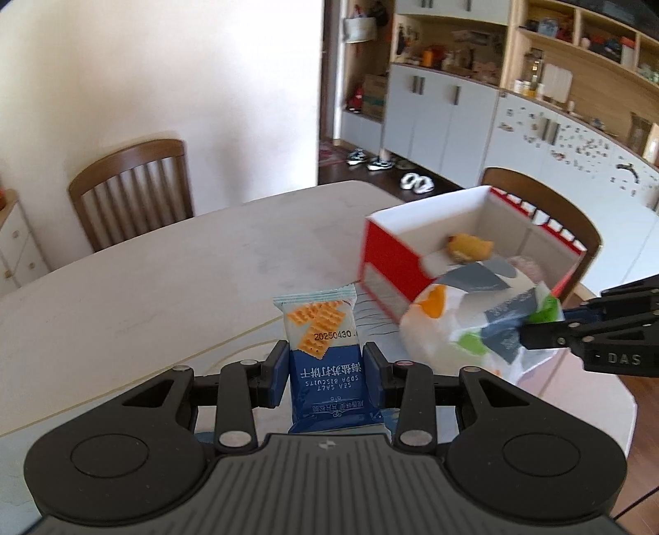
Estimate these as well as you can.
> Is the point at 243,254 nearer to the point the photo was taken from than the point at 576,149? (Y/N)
Y
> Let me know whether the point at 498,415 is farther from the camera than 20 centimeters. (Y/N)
N
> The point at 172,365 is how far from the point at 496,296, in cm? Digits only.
32.9
